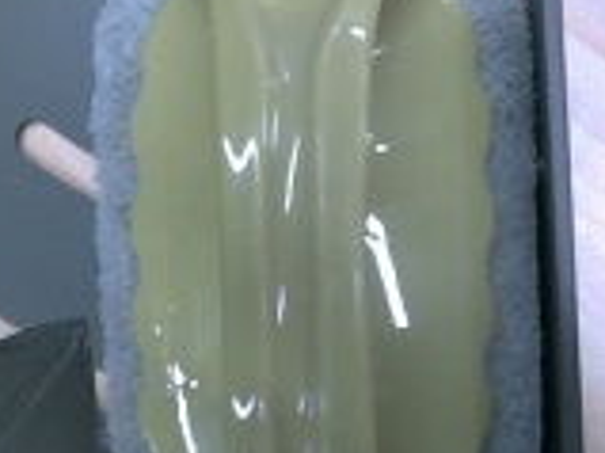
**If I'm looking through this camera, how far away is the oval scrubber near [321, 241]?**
About 12.4 cm.

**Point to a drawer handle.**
I can't see the drawer handle here.

